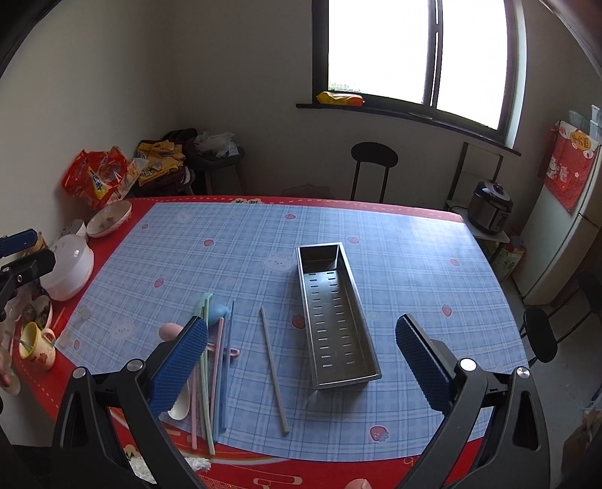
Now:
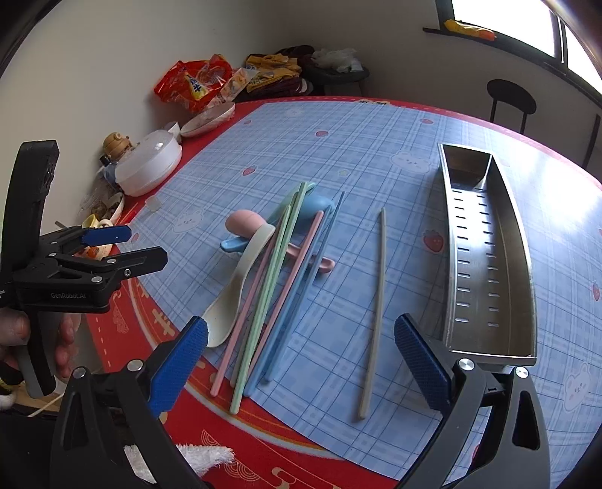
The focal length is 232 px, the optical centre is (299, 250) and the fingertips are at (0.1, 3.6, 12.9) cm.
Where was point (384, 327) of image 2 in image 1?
[279, 381]
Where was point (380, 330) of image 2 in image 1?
[277, 384]
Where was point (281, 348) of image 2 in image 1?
[225, 408]
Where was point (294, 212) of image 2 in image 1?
[205, 322]
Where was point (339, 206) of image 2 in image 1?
[232, 310]
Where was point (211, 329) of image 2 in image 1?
[176, 409]
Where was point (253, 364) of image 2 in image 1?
[212, 422]
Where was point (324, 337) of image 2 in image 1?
[247, 395]
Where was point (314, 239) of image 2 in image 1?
[222, 337]
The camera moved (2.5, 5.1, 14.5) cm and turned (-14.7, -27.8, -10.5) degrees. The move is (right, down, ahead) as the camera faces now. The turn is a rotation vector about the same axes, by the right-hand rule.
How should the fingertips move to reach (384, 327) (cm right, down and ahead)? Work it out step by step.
Same point in image 1: (279, 381)
Lens distortion: too large to triangulate
Depth by eye ≈ 19.3 cm
Right of the camera ≈ 7.7 cm
Down from the camera ≈ 7.0 cm
From the fingertips = (right, down, depth) − fingertips = (7.7, 7.0, 19.3) − (0.1, 3.6, 12.9) = (7.6, 3.4, 6.4) cm
Between the fingers? no
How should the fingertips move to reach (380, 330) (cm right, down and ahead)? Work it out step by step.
Same point in image 1: (277, 384)
Lens distortion: too large to triangulate
Depth by eye ≈ 19.2 cm
Right of the camera ≈ 7.3 cm
Down from the camera ≈ 7.3 cm
From the fingertips = (right, down, depth) − fingertips = (7.3, 7.3, 19.2) − (0.1, 3.6, 12.9) = (7.2, 3.7, 6.3) cm
Between the fingers? no
